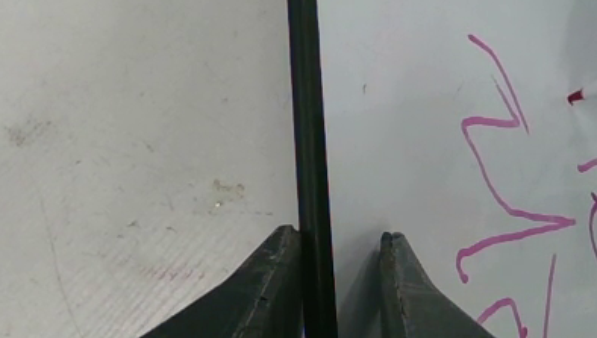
Guess how far point (197, 103) is from the lens.
A. 337mm
B. 226mm
-> A
So is point (220, 235) further from the camera than 610mm, would you say?
A. Yes
B. No
-> B
I want to know how far point (450, 203) is from the camera.
A. 80mm
B. 346mm
C. 717mm
D. 167mm
-> D
What's the spatial distance between point (523, 111) and point (220, 235)?
A. 87mm
B. 172mm
C. 339mm
-> B
the depth at point (190, 179)?
A. 535mm
B. 328mm
C. 873mm
-> B
Identify whichever of point (29, 175) and point (523, 111) lies farther from the camera.
A. point (523, 111)
B. point (29, 175)
-> B
